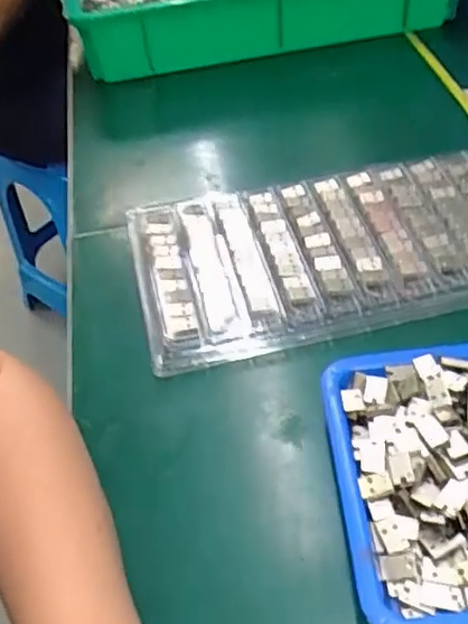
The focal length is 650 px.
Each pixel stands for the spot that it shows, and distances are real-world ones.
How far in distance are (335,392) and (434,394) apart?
58 mm

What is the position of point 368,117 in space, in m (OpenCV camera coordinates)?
(0.166, -0.236, 0.813)

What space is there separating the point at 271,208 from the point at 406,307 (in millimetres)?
145

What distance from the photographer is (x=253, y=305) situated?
0.464 metres

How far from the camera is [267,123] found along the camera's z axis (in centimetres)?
83.8

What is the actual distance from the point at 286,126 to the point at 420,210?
1.204ft

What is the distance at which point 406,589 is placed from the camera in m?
0.310

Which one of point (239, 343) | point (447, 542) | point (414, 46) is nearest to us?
point (447, 542)

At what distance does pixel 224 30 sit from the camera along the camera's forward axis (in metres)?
0.747

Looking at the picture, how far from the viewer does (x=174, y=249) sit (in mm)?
505

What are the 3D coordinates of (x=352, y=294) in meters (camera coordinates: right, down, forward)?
(0.083, -0.012, 0.457)

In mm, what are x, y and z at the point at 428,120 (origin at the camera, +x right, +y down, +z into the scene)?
(230, -225, 782)

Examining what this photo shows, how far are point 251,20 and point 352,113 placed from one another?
6.29 inches

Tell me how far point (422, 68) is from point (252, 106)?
20.4 centimetres

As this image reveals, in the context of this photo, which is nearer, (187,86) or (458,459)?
(458,459)

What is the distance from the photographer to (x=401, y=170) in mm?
548

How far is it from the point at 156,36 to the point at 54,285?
2.895 feet

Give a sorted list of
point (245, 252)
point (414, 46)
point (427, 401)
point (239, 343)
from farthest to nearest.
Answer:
point (414, 46) > point (245, 252) > point (239, 343) > point (427, 401)

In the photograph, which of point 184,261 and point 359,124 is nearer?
point 184,261

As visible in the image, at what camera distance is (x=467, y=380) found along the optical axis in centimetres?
37.2

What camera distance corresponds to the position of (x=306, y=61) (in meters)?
0.765

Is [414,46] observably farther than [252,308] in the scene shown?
Yes

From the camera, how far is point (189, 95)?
81.5 cm
